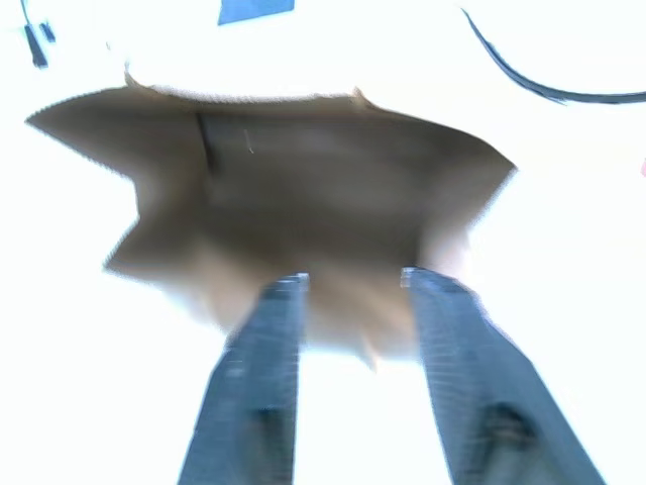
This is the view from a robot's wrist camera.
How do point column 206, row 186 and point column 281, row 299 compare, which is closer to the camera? point column 281, row 299
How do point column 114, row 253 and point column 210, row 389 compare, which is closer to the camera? point column 210, row 389
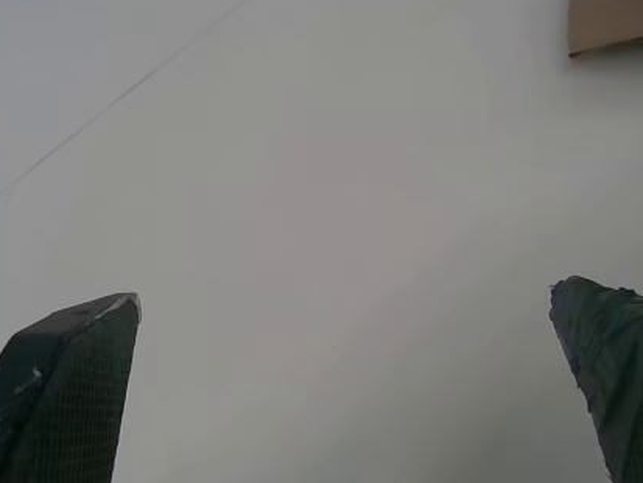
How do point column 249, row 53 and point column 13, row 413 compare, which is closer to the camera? point column 13, row 413
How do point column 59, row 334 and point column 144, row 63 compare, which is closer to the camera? point column 59, row 334
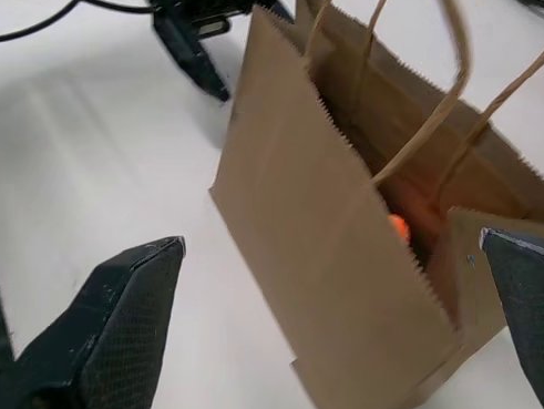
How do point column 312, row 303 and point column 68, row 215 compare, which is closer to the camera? point column 312, row 303
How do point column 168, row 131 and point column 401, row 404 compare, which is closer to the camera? point column 401, row 404
